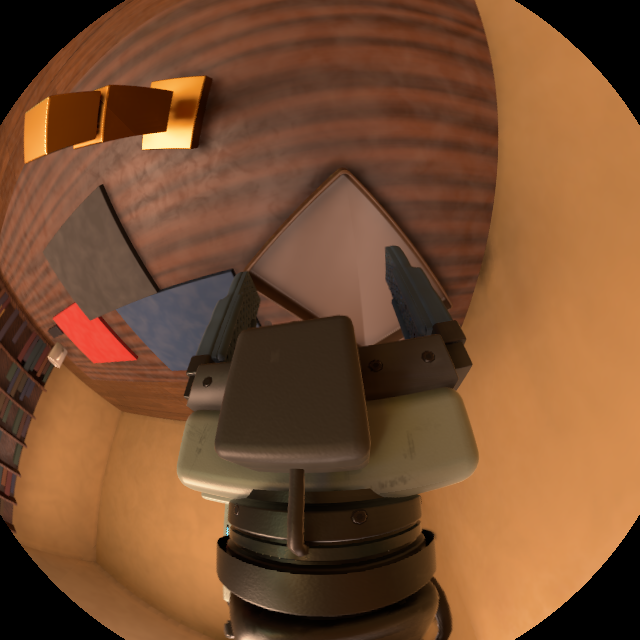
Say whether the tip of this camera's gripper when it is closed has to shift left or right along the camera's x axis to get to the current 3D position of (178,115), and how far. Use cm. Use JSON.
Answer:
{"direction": "left", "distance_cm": 18.3}

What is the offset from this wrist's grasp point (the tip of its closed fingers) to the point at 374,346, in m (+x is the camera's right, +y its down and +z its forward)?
(0.020, 0.041, -0.081)

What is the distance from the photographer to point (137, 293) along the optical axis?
0.379m

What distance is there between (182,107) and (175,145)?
0.185 ft

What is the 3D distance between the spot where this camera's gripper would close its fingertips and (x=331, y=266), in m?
0.229

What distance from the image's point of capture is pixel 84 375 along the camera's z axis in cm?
183.4

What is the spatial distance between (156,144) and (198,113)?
0.247ft

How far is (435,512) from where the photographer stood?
799mm

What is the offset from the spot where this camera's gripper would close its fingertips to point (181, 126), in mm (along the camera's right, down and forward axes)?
(-180, -221, 22)

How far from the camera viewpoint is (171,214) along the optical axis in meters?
0.290

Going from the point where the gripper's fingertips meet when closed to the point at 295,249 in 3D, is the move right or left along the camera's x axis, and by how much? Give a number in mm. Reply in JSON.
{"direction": "left", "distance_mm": 38}

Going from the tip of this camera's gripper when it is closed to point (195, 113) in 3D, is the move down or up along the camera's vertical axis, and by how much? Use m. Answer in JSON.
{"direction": "up", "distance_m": 0.231}

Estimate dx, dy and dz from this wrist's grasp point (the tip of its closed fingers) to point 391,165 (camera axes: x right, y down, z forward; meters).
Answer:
(0.102, -0.186, 0.101)

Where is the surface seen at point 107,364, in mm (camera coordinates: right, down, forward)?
(-890, 186, 634)

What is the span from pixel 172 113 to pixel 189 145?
6.0 cm

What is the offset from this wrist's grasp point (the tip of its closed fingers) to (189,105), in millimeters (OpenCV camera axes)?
(-165, -241, 3)

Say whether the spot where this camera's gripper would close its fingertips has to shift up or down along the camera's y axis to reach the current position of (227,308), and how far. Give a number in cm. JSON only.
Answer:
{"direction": "down", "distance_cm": 2.6}

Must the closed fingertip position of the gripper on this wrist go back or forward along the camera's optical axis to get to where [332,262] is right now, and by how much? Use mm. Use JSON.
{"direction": "forward", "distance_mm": 214}

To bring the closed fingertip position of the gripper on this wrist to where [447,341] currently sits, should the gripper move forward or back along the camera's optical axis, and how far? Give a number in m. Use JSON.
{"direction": "back", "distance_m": 0.077}

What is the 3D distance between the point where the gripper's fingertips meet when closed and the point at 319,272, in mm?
234
